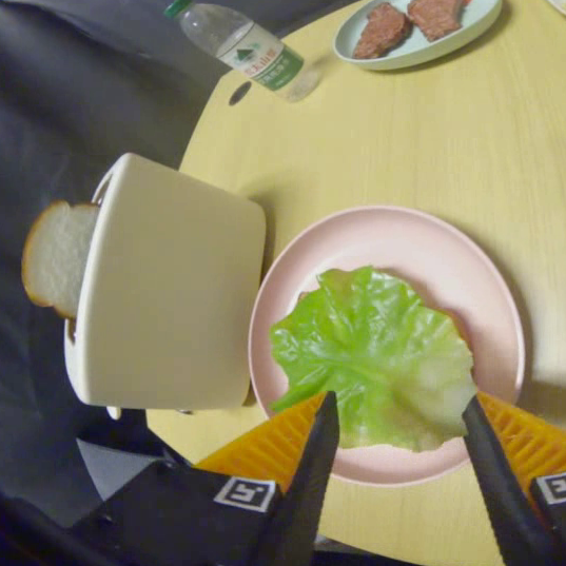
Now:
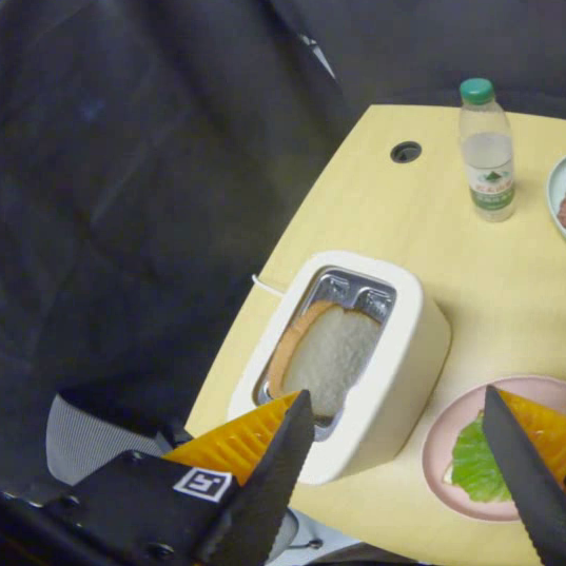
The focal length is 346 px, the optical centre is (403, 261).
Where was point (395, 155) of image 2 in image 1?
[233, 99]
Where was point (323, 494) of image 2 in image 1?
hidden
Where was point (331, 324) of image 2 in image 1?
[61, 220]
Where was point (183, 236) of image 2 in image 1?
hidden
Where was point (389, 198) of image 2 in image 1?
[227, 133]
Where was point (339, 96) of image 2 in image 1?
[195, 83]
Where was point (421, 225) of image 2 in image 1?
[246, 138]
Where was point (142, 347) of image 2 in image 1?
hidden
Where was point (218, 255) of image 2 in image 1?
hidden
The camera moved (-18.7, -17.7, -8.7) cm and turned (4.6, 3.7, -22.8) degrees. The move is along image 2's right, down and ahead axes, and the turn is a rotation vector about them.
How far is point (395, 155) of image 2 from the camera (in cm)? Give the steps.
Match in image 1: (233, 99)
Lens distortion: too large to triangulate
Depth ≈ 62.2 cm
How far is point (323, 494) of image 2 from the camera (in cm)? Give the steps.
Match in image 1: hidden, so can't triangulate
Depth ≈ 34.2 cm
